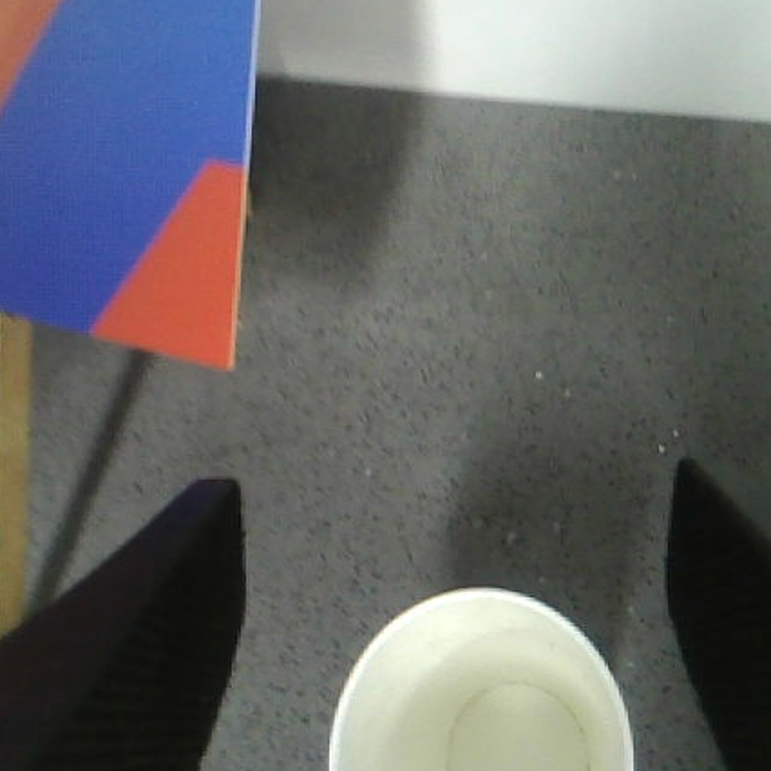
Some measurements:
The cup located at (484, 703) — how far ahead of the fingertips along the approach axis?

Looks like 7.4 inches.

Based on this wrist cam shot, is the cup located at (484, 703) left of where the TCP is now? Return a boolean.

False

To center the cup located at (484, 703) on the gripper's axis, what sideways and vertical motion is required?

Move 0.6 inches right and 9.0 inches down.

